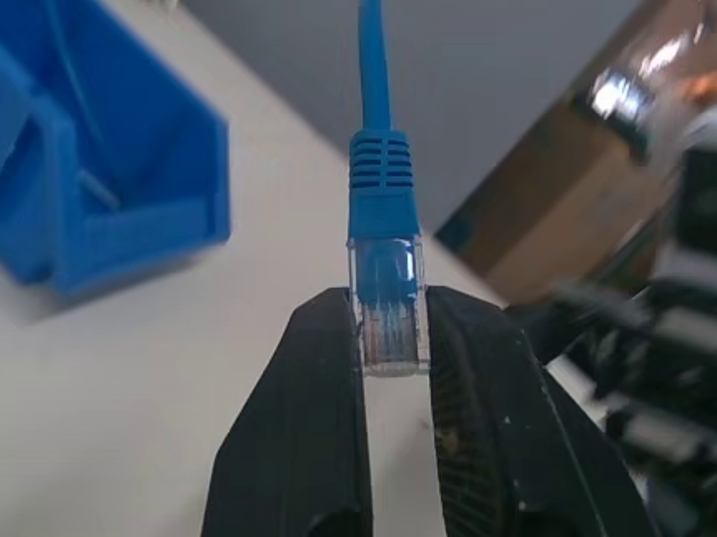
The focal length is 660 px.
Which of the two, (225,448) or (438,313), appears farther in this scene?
(438,313)

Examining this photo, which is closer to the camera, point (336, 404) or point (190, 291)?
point (336, 404)

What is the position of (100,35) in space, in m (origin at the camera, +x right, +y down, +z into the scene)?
(-0.139, -0.126, 0.343)

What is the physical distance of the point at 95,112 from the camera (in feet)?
1.148

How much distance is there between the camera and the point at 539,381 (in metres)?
0.073

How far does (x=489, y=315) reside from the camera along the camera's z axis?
3.48 inches

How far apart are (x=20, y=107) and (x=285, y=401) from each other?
8.48 inches

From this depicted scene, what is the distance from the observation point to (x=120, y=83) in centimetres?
34.3

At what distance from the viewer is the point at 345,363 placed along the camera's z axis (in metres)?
0.076

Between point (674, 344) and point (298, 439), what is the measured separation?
0.162 meters

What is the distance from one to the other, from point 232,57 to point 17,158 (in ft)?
1.691

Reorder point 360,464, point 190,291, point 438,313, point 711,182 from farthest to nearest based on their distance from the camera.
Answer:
point 190,291 > point 711,182 > point 438,313 > point 360,464

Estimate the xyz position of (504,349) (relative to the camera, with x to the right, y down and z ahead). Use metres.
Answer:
(0.017, 0.010, 0.078)

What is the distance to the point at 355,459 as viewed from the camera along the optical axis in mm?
64

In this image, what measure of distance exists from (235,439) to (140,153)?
0.306 meters

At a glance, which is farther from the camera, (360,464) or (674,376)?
(674,376)

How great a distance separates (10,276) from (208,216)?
0.320 ft

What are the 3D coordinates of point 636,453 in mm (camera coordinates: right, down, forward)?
(85, 56, 203)

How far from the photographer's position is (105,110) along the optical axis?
0.348 meters

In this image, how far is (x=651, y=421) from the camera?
19.9cm

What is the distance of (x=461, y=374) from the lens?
2.96 inches

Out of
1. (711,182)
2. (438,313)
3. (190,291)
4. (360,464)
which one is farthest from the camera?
(190,291)

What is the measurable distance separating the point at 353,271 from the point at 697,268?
0.141 meters
